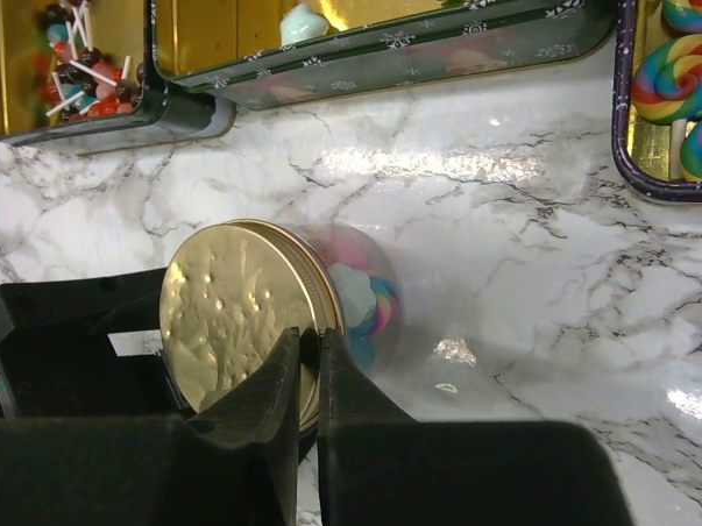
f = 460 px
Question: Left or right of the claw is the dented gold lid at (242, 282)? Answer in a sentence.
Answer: Aligning the TCP with the dented gold lid requires a shift to the left.

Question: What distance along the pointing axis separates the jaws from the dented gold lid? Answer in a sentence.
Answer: To be level with the dented gold lid, the gripper must still advance 2.4 cm.

